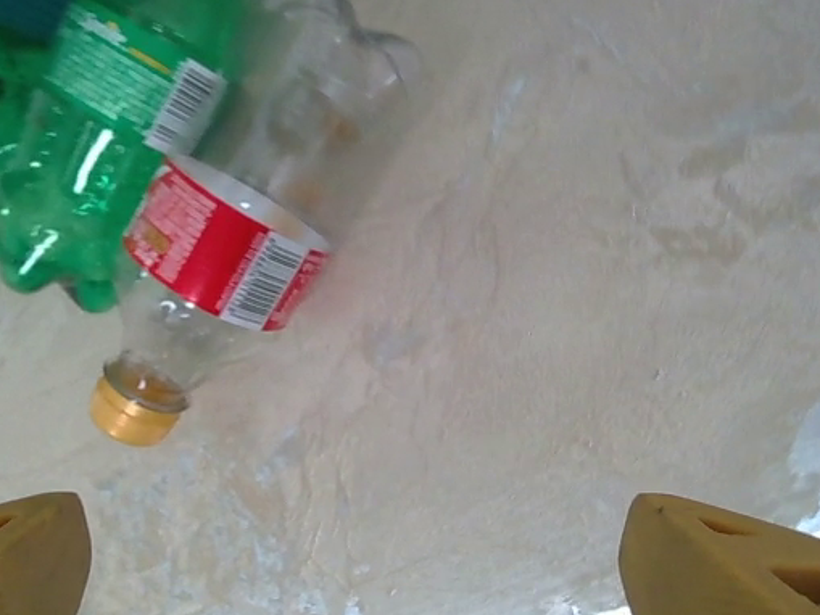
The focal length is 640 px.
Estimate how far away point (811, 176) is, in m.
0.184
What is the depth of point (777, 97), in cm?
18.7
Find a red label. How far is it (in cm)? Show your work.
Pixel: (213, 250)
Edges: (147, 199), (303, 296)
Size in pixels = √((303 − 147)² + (296 − 199)²) = 184 px
True size ≈ 5.6 cm
Depth = focal length × true size ÷ size in pixels = 640 × 5.6 ÷ 184 = 19.5 cm
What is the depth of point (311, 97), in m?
0.191
